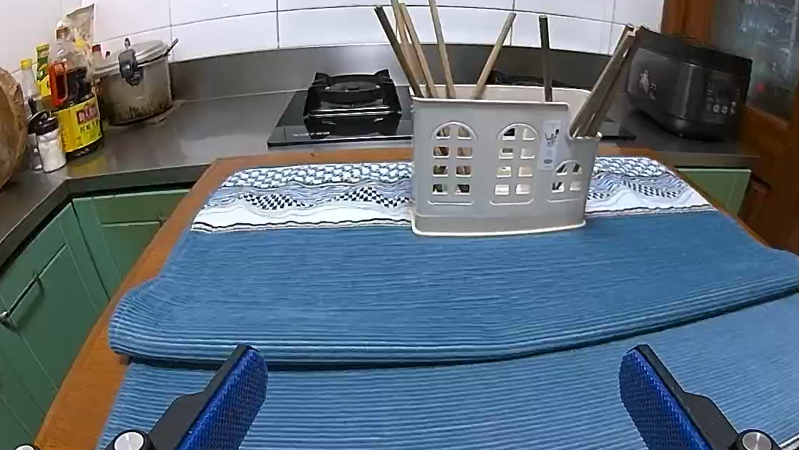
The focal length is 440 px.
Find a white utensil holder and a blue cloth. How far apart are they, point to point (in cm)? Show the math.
White utensil holder: at (500, 164), depth ≈ 41.8 cm
Blue cloth: at (314, 297), depth ≈ 35.8 cm
Gap in the image plane ≈ 20.3 cm
Depth gap = 41.8 - 35.8 = 6.0 cm
Total distance = √(gap in the image plane² + depth gap²) = √(20.3² + 6.0²) = 21.2 cm
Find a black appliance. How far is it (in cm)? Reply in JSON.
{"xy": [690, 87], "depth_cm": 85.3}
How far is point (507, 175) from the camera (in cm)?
42.6
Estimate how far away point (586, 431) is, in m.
0.258
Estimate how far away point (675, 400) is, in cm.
8.2
